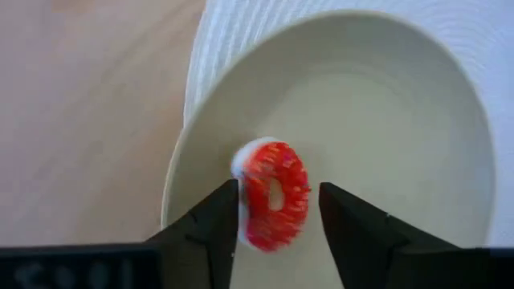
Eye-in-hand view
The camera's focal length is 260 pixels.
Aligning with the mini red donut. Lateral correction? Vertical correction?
0.7 cm left, 1.4 cm up
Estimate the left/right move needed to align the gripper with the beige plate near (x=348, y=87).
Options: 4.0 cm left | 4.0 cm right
4.0 cm right
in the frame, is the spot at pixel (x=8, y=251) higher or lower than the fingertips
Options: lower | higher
lower
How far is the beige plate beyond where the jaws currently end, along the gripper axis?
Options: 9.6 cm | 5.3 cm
5.3 cm
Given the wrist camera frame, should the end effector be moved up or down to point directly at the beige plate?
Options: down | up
up
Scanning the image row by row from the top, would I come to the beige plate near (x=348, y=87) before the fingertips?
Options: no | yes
yes
